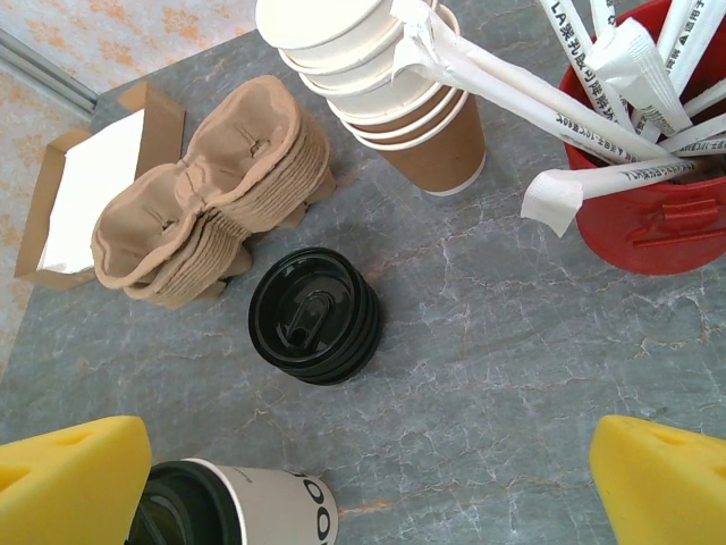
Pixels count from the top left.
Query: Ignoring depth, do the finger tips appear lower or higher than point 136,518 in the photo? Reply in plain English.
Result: In the photo, the finger tips appear higher than point 136,518.
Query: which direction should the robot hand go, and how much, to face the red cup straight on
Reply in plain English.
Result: 133 millimetres to the right and 2 millimetres up should do it.
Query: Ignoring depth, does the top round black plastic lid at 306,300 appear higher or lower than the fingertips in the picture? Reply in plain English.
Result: The top round black plastic lid at 306,300 is higher in the picture.
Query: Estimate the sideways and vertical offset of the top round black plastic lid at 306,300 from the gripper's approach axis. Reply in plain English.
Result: The alignment correction needed for the top round black plastic lid at 306,300 in the tool frame is 45 millimetres to the left and 92 millimetres down.
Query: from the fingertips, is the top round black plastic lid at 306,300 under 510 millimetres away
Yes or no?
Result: yes
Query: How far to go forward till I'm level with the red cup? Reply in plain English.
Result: Approximately 118 millimetres.
